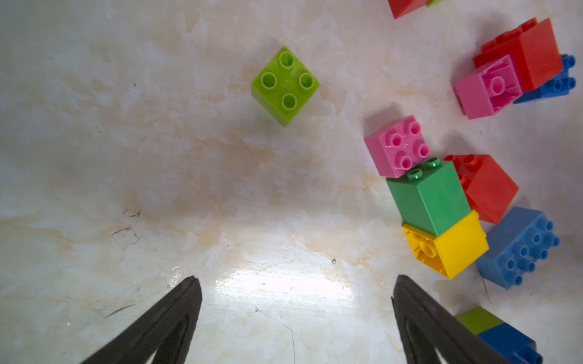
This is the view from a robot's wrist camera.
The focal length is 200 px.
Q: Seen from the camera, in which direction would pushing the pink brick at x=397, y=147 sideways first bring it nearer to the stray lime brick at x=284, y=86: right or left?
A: left
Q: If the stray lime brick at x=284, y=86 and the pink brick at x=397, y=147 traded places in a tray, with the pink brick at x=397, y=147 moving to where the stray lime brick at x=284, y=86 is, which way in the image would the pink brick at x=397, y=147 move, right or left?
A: left
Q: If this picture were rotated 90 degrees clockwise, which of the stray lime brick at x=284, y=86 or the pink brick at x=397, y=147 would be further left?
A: the pink brick
